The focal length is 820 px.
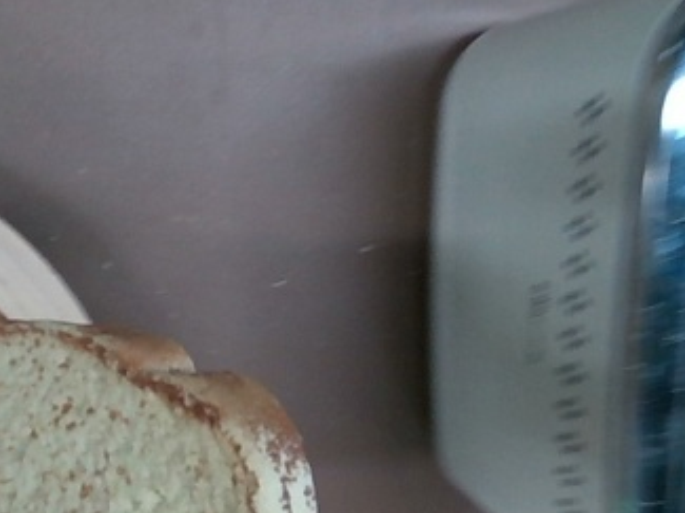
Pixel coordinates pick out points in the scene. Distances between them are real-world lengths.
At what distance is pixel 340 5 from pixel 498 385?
186 millimetres

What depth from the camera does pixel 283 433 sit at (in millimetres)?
155

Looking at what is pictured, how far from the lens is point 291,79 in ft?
1.256

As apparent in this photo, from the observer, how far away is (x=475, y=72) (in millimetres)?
380

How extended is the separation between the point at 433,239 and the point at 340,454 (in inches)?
4.71

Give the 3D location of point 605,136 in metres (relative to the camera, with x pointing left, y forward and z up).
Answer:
(-0.085, 0.275, 0.039)

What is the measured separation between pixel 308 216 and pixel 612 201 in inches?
6.35

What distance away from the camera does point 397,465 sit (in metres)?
0.427

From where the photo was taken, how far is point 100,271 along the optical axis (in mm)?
370

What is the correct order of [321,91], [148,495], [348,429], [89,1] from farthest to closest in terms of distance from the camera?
[348,429]
[321,91]
[89,1]
[148,495]

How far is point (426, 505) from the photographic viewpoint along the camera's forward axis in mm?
436

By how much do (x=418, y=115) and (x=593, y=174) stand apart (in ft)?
0.451

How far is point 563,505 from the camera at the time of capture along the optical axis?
30.6 cm

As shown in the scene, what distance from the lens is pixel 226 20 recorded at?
37.1cm

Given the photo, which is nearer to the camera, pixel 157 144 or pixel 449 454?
pixel 157 144

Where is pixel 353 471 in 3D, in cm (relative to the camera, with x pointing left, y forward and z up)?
(-0.5, 42.0, -11.2)

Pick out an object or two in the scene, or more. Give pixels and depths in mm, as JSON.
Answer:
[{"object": "bread", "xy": [45, 497], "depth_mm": 170}]

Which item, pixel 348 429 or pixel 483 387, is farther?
pixel 348 429
